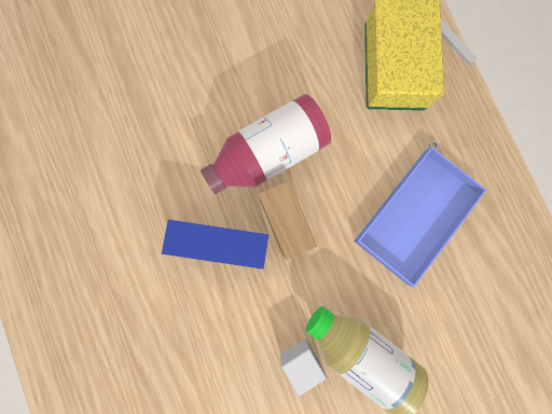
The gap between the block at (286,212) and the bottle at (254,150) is 0.012 m.
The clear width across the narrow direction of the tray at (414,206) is 0.073 m.
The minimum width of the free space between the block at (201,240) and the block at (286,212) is 0.006 m.
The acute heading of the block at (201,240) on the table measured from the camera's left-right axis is 8°.
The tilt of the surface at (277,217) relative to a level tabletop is 0°.
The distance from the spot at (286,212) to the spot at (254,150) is 0.067 m.
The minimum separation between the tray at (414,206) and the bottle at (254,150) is 0.090 m.
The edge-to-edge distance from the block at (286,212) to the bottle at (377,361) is 0.059 m.
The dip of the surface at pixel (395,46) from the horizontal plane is 0°.
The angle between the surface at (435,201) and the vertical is 90°.
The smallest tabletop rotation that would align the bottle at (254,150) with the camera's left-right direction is 31°.
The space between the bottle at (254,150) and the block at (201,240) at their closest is 0.033 m.
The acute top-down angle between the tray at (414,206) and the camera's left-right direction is 51°.
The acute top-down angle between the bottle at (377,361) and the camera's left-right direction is 37°.
